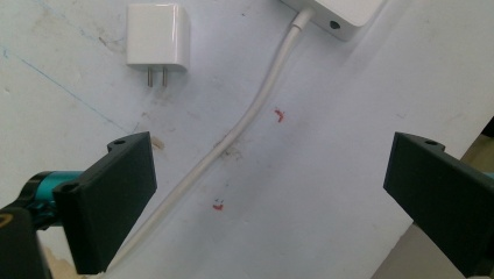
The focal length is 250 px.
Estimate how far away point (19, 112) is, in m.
0.235
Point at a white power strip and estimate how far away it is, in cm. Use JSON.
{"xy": [344, 15], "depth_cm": 18.5}
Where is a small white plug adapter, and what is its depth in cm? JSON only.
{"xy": [159, 21], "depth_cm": 20.1}
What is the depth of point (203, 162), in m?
0.221
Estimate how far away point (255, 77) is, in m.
0.219
